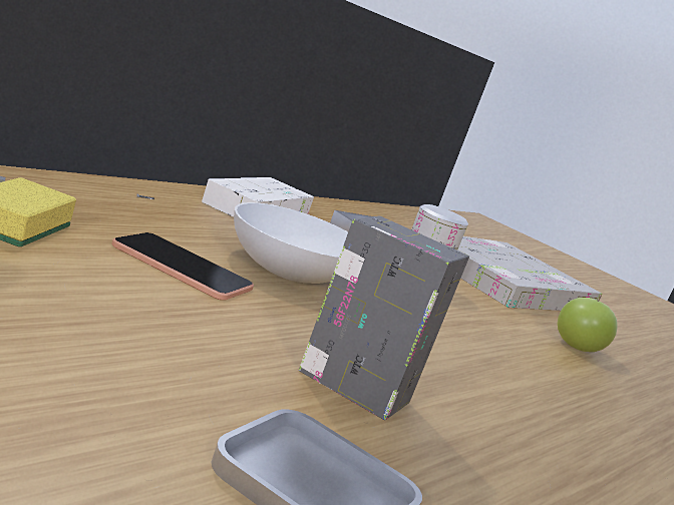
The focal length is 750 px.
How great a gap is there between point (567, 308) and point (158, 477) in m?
0.734

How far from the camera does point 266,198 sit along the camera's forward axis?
1.133 m

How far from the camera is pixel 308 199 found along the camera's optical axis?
1.252m

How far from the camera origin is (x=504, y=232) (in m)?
1.804

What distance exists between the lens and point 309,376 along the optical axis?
2.256 feet

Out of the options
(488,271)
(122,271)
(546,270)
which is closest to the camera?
(122,271)

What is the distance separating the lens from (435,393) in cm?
75.4

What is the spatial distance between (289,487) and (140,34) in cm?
88.9

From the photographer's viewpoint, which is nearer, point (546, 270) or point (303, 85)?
point (546, 270)

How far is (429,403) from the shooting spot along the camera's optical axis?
2.381 feet

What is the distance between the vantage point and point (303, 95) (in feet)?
4.933

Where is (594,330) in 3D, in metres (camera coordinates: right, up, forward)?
(0.348, -0.105, 1.032)

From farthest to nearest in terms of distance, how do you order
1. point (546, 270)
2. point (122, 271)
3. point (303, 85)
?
point (303, 85)
point (546, 270)
point (122, 271)

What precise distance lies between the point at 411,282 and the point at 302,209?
24.86 inches

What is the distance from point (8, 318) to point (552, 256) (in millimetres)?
1351

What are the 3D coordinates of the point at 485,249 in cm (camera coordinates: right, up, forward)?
(26.1, 0.4, 133.0)

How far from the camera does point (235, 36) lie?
1.320 m

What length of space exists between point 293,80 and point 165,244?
0.687 meters

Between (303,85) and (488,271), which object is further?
(303,85)

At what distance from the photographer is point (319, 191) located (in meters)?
1.666

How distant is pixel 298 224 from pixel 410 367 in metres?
0.422

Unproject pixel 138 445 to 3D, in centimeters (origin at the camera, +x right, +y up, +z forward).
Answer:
(-13.3, -12.9, 49.9)
